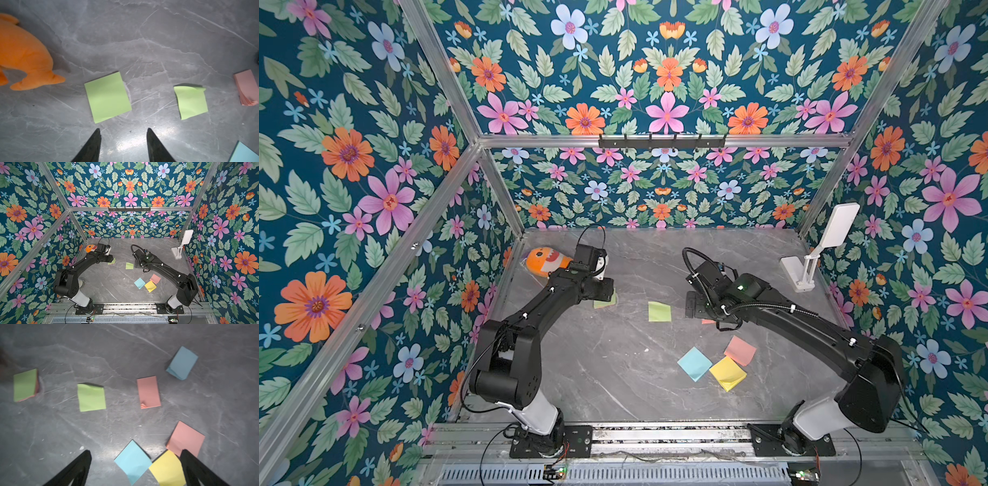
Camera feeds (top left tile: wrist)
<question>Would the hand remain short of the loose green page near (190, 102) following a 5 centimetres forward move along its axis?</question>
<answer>yes</answer>
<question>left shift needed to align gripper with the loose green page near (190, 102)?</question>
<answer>no</answer>
